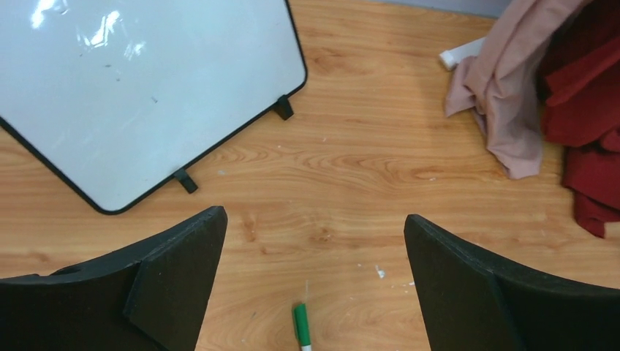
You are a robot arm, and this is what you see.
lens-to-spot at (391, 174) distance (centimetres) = 44.1
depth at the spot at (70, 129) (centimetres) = 27.5
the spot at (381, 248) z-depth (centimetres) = 39.7
